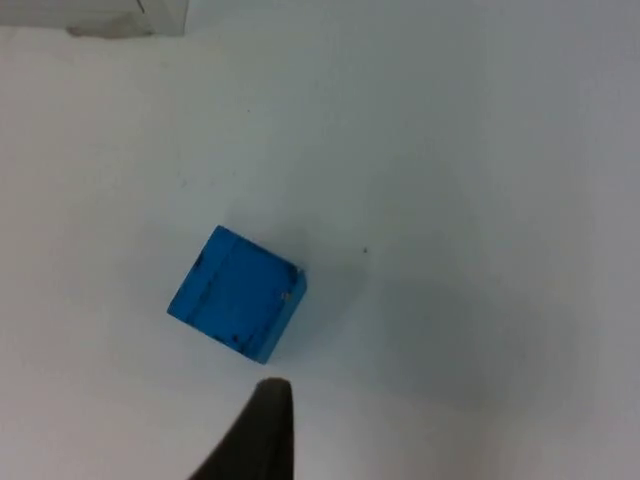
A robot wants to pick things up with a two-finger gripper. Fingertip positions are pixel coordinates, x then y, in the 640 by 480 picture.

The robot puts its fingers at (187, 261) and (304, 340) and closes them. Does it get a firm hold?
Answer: Yes

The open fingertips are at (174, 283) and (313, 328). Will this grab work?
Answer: Yes

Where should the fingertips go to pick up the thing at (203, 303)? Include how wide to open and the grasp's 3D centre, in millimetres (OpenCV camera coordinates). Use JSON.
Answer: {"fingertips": [[187, 268], [305, 332]], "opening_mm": 71, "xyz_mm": [-38, 22, 317]}

